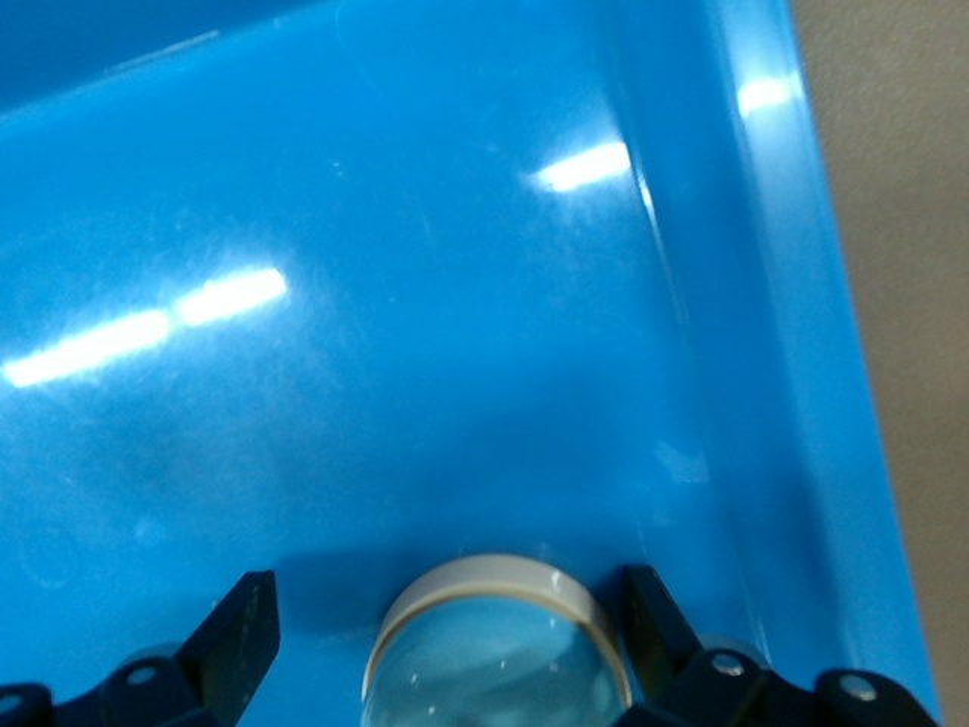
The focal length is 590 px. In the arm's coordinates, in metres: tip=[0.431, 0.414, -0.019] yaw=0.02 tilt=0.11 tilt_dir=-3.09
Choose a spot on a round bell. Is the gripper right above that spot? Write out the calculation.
Round bell: at (500, 653)
Spot straight below the gripper: (449, 579)
Gap right in the picture ≈ 0.017 m
Gap up in the picture ≈ 0.005 m (measured parallel to the ground, though from here the point appears below the landing spot)
Picture right, in the arm's axes = (cos(yaw), sin(yaw)) = (cos(0.02), sin(0.02)) = (1.000, 0.020)
Picture up, in the arm's axes = (-sin(yaw), cos(yaw)) = (-0.020, 1.000)
Move = gap right × picture right + gap up × picture up = 0.017 × (1.000, 0.020) + 0.005 × (-0.020, 1.000) = (0.017, 0.005) m
New position = tip + move = (0.431, 0.414) + (0.017, 0.005) = (0.448, 0.419) m
Length of the move = √(0.017² + 0.005²) = 0.018 m
Lined up (within 0.02 m)? 0.018 < 0.02, so yes
